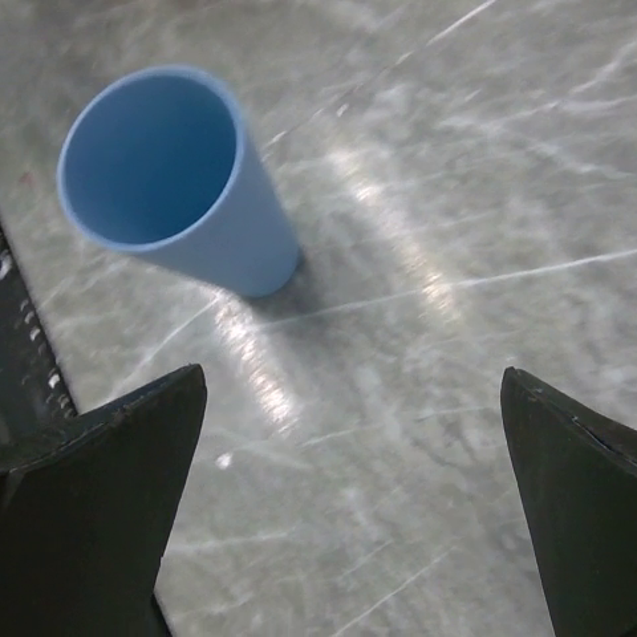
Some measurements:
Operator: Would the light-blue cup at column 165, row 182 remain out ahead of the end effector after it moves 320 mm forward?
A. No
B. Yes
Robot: A
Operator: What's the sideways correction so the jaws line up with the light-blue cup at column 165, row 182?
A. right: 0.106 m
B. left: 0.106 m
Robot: B
